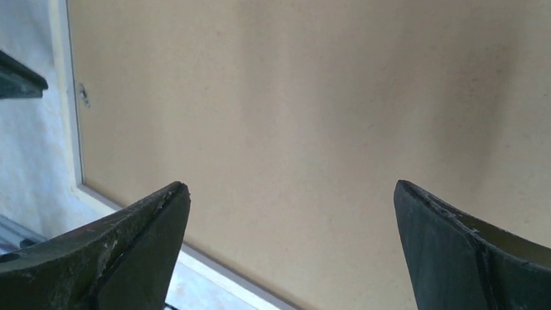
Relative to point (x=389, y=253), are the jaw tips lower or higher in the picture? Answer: higher
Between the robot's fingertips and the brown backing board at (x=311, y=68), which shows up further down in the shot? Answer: the robot's fingertips
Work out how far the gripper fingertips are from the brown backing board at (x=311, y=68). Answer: 4.1 inches
